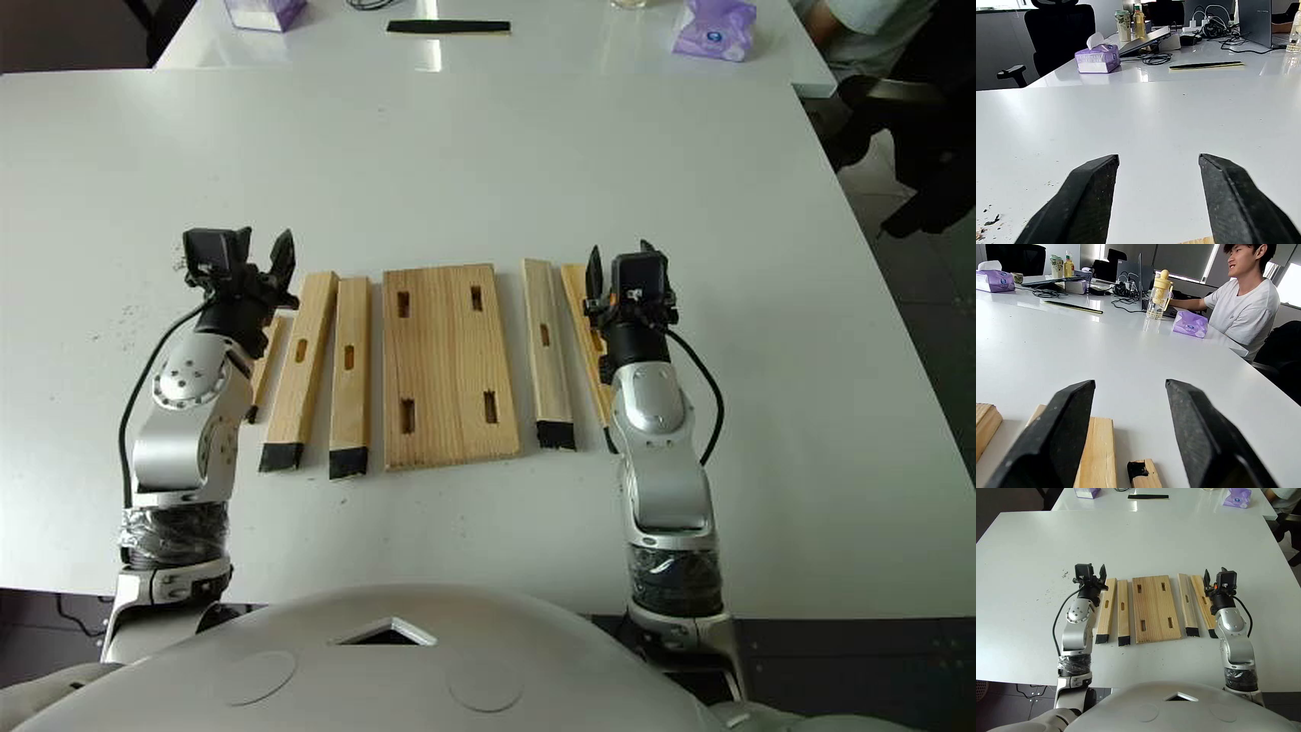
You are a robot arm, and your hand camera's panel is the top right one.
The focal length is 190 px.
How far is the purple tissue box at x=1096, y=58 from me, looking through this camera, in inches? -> 24.3
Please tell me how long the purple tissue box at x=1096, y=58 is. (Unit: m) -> 0.144
